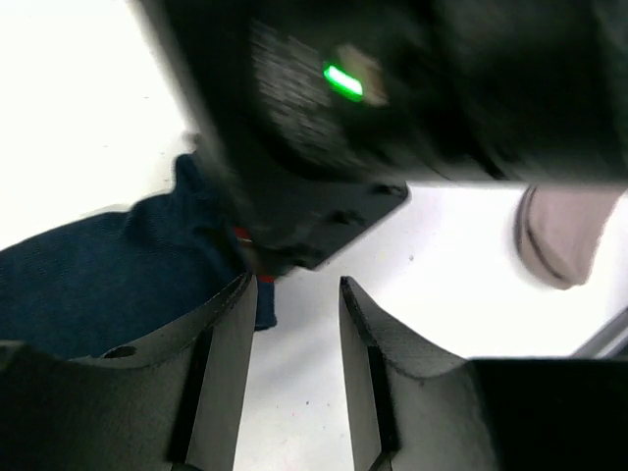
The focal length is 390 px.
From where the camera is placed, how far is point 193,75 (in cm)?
8.1

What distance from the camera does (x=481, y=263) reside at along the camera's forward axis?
0.278 metres

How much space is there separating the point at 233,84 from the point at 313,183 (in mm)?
32

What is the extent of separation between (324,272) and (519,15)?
192 mm

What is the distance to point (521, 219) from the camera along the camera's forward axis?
11.50 inches

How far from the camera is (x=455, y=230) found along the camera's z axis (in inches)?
10.61

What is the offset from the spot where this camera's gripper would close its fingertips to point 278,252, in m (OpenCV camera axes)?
(-0.004, -0.014, -0.042)

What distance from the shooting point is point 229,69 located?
85 mm

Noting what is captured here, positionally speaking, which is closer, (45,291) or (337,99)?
(337,99)

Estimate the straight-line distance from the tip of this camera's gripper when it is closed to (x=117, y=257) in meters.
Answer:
0.088

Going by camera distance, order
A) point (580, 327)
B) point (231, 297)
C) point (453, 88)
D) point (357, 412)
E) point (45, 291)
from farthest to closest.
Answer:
point (580, 327), point (45, 291), point (231, 297), point (357, 412), point (453, 88)

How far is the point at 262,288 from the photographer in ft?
0.659

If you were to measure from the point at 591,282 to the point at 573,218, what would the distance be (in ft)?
0.215

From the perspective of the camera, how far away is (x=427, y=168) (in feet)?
0.215

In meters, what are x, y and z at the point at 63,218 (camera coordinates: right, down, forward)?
(-0.114, -0.009, 0.174)

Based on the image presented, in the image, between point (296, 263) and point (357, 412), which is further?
point (296, 263)

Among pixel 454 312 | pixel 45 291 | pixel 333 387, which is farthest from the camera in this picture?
pixel 454 312

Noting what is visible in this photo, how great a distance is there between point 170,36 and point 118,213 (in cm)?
12.4

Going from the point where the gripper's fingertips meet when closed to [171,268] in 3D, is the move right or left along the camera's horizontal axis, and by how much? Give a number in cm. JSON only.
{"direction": "left", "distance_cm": 6.2}

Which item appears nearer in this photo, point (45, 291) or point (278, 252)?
point (278, 252)

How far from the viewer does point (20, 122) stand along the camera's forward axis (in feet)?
0.558

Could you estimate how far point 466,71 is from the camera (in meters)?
0.048

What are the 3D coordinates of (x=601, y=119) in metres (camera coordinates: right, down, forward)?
(0.031, -0.013, 0.041)

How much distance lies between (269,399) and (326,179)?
0.155 meters

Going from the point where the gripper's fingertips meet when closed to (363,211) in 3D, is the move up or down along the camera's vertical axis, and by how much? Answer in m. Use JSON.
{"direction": "up", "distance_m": 0.026}

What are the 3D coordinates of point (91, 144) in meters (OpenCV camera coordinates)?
(-0.105, -0.044, 0.181)

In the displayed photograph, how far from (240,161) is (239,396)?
0.074m
